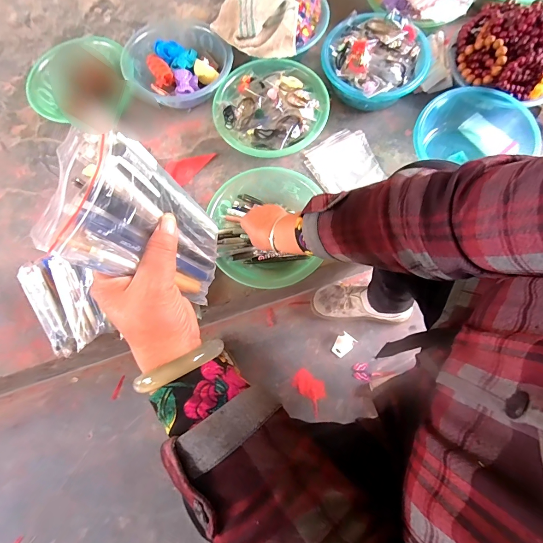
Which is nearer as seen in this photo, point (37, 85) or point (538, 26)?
point (538, 26)

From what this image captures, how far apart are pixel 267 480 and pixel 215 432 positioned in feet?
0.166

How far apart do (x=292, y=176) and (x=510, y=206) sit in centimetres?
44.1

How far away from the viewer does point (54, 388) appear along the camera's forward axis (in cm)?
76.9

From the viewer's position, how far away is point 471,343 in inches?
9.86

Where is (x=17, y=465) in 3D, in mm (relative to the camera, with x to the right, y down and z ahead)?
(-589, 450, 733)

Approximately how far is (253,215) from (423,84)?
1.682ft

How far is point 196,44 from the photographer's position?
0.762m

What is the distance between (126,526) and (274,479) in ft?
2.289

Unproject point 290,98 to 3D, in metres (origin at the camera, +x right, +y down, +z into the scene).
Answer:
(0.039, -0.357, 0.652)

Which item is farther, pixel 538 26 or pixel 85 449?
pixel 85 449

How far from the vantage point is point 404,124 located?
702mm

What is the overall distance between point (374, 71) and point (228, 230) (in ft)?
1.479

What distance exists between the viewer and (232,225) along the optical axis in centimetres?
62.9

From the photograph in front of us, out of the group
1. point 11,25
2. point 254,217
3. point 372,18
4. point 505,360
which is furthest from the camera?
point 11,25

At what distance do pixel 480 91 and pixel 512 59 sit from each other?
76mm

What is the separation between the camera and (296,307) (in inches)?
31.81

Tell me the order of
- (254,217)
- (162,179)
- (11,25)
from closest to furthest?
1. (162,179)
2. (254,217)
3. (11,25)

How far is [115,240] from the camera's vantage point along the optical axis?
21.3cm

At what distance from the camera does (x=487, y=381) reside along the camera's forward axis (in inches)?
8.59

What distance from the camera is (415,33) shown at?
0.675 metres

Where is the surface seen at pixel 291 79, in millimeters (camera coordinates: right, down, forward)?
(43, -411, 678)
